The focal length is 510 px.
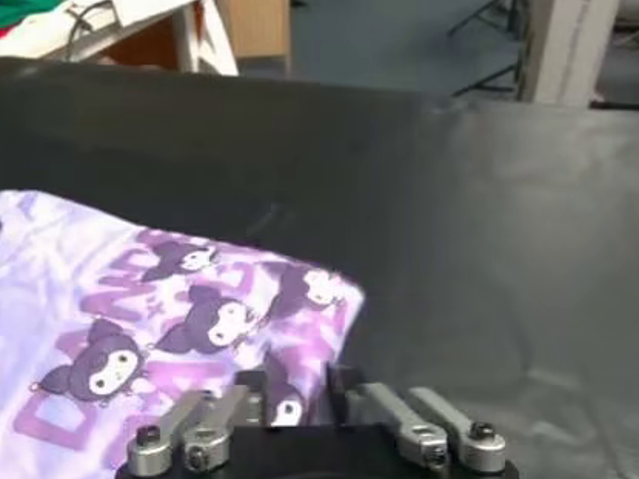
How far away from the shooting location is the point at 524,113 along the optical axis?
496 mm

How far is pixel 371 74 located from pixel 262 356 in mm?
2642

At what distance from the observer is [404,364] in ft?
0.909

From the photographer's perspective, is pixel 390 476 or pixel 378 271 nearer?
pixel 390 476

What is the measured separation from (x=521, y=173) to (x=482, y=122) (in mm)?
87

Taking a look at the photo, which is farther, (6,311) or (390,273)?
(390,273)

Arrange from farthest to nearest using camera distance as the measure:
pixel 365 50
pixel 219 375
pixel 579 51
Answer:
pixel 365 50
pixel 579 51
pixel 219 375

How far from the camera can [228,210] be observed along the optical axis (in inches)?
15.56

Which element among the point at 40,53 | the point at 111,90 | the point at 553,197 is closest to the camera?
the point at 553,197

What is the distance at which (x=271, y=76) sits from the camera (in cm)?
271.6

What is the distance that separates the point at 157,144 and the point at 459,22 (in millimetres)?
3244

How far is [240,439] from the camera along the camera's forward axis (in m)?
0.157

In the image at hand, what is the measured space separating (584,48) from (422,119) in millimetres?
789

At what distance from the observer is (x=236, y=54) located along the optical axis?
267.0cm

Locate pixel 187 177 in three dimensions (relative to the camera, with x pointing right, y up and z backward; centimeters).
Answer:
(-11.5, 5.3, -43.4)

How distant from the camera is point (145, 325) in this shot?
25.6cm

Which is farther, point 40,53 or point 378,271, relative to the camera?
point 40,53

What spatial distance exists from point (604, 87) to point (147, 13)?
2247 mm

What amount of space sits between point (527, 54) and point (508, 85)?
97.6 cm

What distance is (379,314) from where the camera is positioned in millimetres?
305

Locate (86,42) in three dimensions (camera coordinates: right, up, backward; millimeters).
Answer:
(-417, 353, -883)

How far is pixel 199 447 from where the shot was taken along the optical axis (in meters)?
0.142

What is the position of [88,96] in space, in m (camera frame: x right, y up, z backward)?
(-0.275, 0.170, -0.585)
